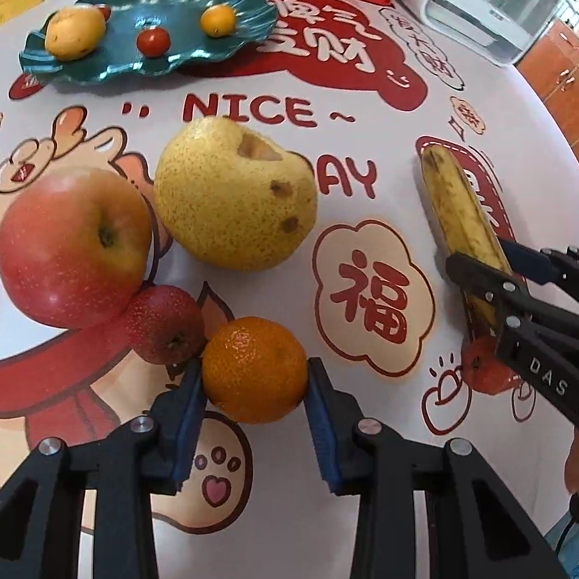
Input: Would a line sliding down from the top of the photo reach the banana before the small orange fruit located at (253, 362)?
Output: yes
Input: To tow the yellow fruit located at (217, 21) over to the banana, which way should the robot drag it, right or left?
Output: right
Input: If I nudge the yellow fruit located at (217, 21) closer to the banana, which way does it travel in the photo, right or left?
Output: right
Input: After a quarter turn clockwise of the image, which of the banana or the small orange fruit located at (253, 362) lies closer to the right edge?
Output: the banana
Input: Moving straight from the camera at a steady speed, which of the yellow fruit located at (217, 21) or the small orange fruit located at (253, 362) would be reached sooner?
Output: the small orange fruit
Input: Of the statements the yellow pear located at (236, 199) is nearer or the yellow fruit located at (217, 21) is nearer, regarding closeness to the lens, which one holds?
Output: the yellow pear is nearer
